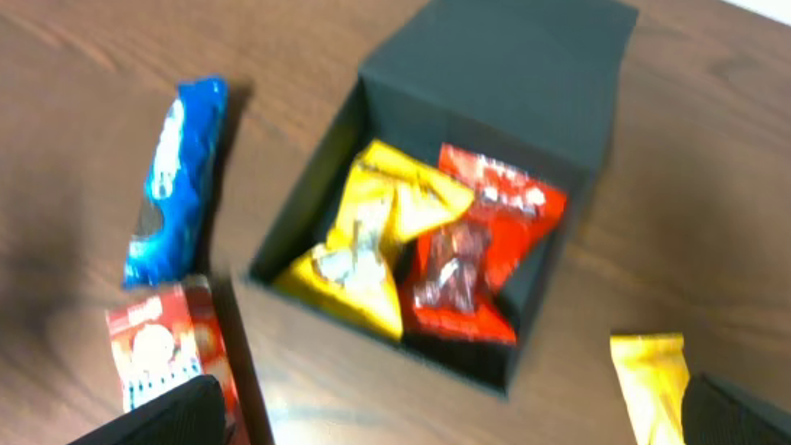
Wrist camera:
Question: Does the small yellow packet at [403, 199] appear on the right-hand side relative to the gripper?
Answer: No.

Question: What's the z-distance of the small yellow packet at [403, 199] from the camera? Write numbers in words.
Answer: Thirty-six centimetres.

